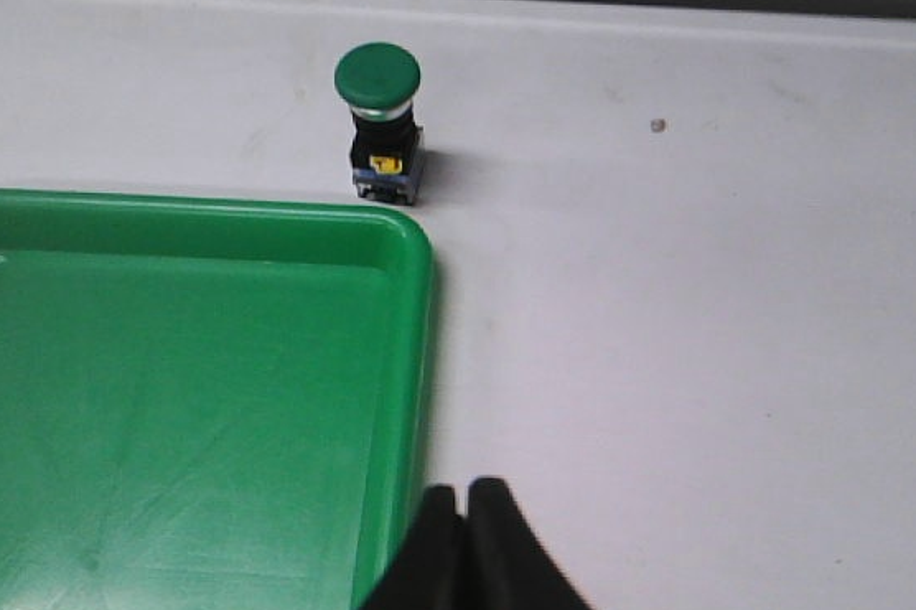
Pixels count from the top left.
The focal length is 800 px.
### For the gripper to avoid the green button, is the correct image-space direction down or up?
down

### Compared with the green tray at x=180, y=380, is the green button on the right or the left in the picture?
right

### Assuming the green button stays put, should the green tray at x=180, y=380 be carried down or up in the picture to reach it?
up

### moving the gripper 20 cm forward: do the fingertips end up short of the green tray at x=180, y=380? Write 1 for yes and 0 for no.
1

